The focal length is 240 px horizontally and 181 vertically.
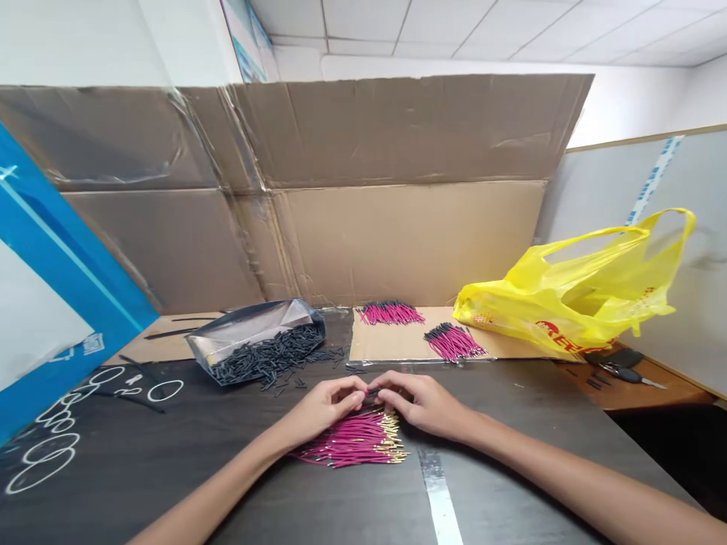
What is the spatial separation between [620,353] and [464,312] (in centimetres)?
29.5

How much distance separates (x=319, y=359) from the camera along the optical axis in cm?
47.9

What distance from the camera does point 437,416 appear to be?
289 millimetres

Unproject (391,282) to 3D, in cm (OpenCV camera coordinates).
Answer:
(7.3, 3.2, 60.7)

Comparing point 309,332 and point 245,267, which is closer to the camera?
point 309,332

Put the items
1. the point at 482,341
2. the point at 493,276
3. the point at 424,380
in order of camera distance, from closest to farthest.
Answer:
the point at 424,380, the point at 482,341, the point at 493,276

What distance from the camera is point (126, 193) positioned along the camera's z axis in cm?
50.8

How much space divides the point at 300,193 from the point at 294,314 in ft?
1.155

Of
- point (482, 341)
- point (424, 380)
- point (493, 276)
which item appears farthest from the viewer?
point (493, 276)

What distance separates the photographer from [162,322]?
651 mm

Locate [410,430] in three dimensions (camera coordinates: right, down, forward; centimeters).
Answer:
(6.5, 28.5, 32.4)

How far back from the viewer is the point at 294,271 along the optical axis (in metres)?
0.625

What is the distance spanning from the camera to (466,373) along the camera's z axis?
0.406 metres

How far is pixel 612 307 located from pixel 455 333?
26.0cm

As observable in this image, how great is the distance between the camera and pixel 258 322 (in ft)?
1.710

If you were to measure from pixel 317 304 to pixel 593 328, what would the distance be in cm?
56.9

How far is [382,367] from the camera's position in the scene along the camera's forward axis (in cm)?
44.1

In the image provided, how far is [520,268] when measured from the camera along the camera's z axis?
422mm

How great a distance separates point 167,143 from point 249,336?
19.10 inches

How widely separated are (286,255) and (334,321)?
0.246 metres

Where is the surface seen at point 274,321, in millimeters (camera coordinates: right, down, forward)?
(-189, 139, 539)

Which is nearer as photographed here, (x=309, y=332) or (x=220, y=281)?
(x=309, y=332)
